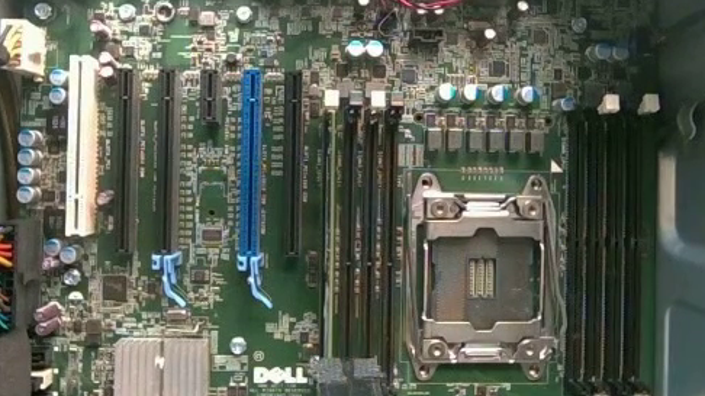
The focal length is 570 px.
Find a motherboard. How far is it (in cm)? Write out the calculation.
Location: (276, 184)
Edge pixels: (42, 222), (652, 221)
Span in the image = sqrt((652 - 42)^2 + (222 - 221)^2) = 610 px
Actual span ≈ 31.0 cm
Depth = focal length * actual span / span in the image = 570 * 31.0 / 610 = 29.0 cm
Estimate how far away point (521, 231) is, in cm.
28.4
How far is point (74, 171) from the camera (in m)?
0.273
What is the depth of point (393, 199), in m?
0.288
